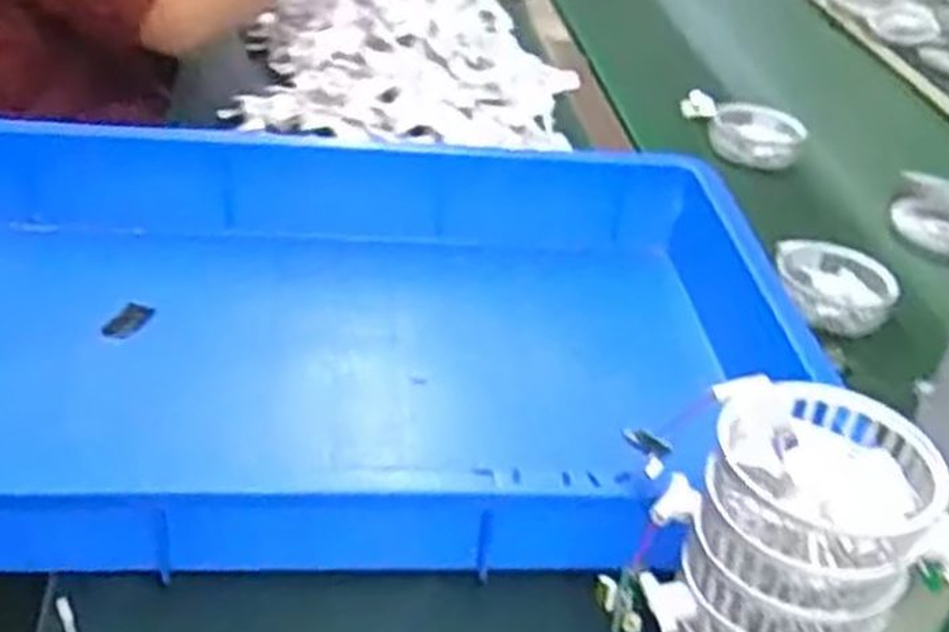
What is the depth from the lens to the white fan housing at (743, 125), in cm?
102.7
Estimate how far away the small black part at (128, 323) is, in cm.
68.8
